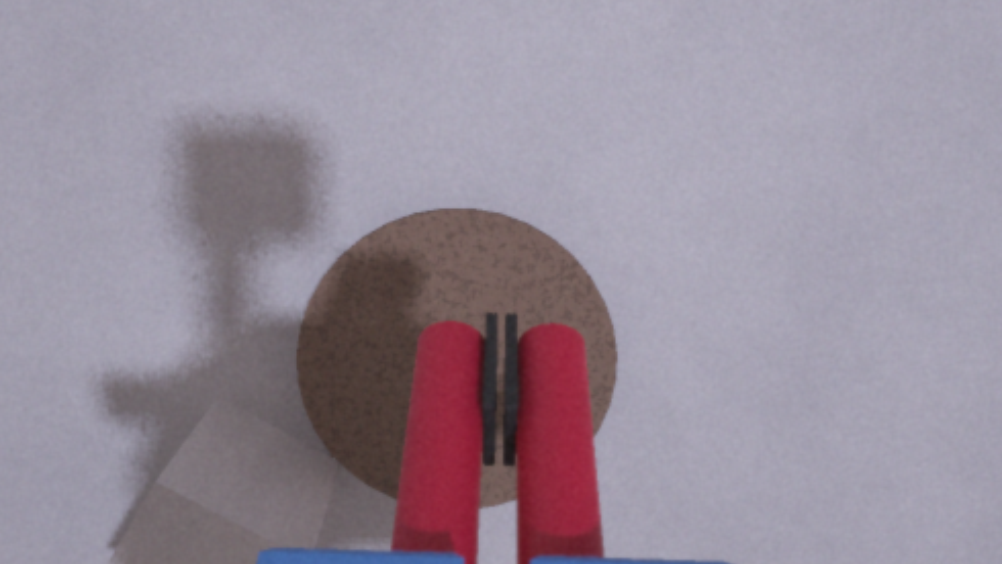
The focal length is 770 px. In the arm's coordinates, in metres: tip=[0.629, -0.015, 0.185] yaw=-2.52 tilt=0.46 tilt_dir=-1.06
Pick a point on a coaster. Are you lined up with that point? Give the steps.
Coaster: pixel (418, 291)
Going straight down, the gripper lands at: (481, 193)
Offset right in the picture ≈ -0.018 m
Offset up in the picture ≈ -0.029 m
Picture right, in the arm's axes = (cos(yaw), sin(yaw)) = (cos(-2.52), sin(-2.52)) = (-0.813, -0.582)
Picture up, in the arm's axes = (-sin(yaw), cos(yaw)) = (0.582, -0.813)
Move = offset right × picture right + offset up × picture up = -0.018 × (-0.813, -0.582) + (-0.029) × (0.582, -0.813) = (-0.002, 0.034) m
Target = tip + move = (0.629, -0.015) + (-0.002, 0.034) = (0.627, 0.019) m
Distance to move = √((-0.002)² + 0.034²) = 0.034 m
Lined up (within 0.02 m)? 0.034 ≥ 0.02, so no
